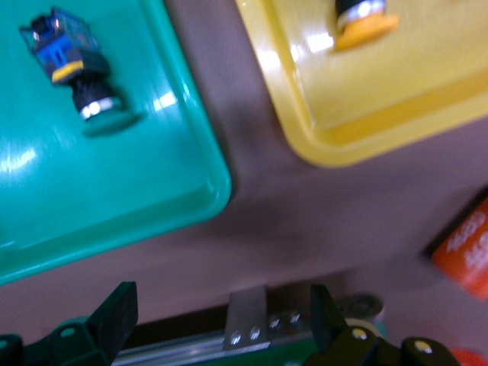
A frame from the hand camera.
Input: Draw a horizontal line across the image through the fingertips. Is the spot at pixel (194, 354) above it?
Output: No.
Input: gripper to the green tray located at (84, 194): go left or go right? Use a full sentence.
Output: To grasp the green tray located at (84, 194), the jaws have to slide left.
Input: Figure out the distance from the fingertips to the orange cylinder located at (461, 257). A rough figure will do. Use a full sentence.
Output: Distance from the claw tips to the orange cylinder located at (461, 257) is estimated at 184 mm.
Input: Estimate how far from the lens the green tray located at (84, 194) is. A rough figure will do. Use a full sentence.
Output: The depth of the green tray located at (84, 194) is 252 mm.
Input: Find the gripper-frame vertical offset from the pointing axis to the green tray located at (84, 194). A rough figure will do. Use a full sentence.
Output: The gripper's vertical error to the green tray located at (84, 194), expressed in its own frame, is 40 mm up.
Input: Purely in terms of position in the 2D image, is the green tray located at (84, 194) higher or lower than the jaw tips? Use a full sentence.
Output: In the 2D image, the green tray located at (84, 194) appears higher than the jaw tips.
